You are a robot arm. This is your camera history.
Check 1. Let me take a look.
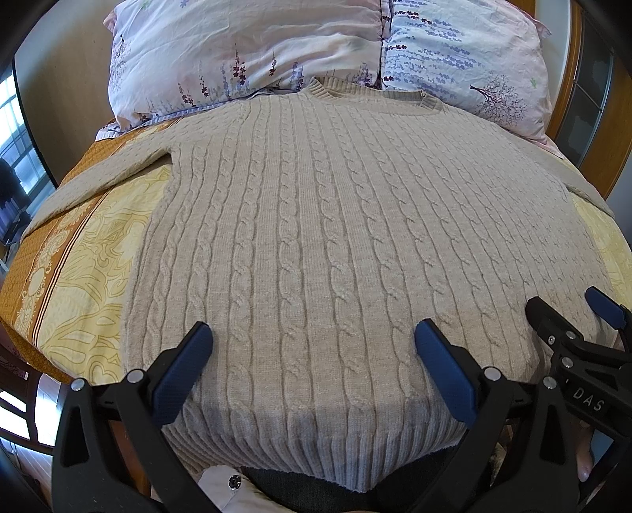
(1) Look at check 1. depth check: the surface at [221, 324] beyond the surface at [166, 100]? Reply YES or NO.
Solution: NO.
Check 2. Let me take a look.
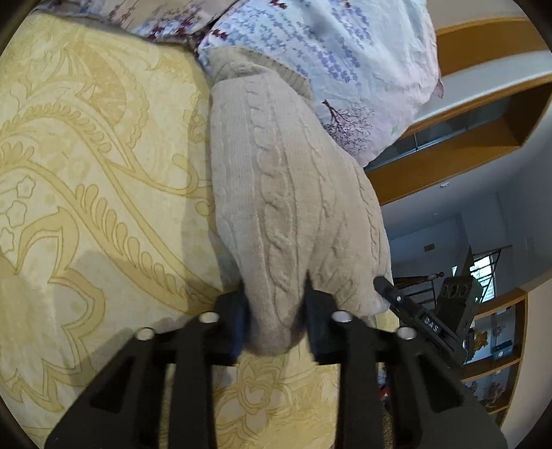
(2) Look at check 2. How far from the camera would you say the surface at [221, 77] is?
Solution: Close to 6.1 inches.
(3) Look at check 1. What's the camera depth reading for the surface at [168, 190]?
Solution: Around 7.0 inches.
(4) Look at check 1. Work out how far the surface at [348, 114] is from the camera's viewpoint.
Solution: The surface at [348, 114] sits about 10.7 inches away.
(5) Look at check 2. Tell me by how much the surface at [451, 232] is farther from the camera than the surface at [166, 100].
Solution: About 134.0 inches further away.
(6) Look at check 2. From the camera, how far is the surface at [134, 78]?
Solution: It's roughly 4.1 inches from the lens.
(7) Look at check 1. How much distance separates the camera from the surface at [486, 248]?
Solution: Roughly 5.5 inches from the viewpoint.
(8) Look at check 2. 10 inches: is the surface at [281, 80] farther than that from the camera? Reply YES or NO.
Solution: NO.
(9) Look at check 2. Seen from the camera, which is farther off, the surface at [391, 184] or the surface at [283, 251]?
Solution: The more distant is the surface at [391, 184].
